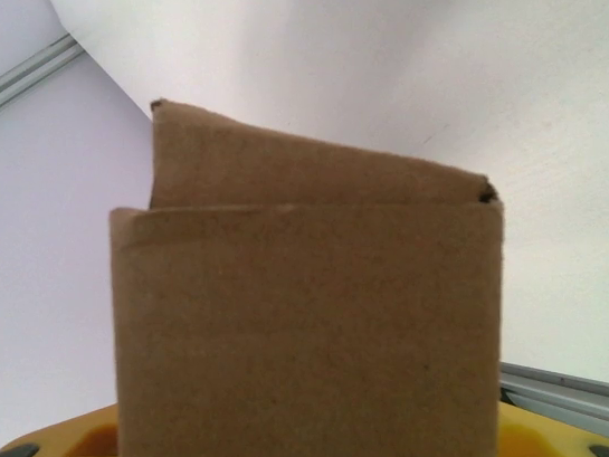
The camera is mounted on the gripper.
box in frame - Yes.
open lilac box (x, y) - Open lilac box not visible.
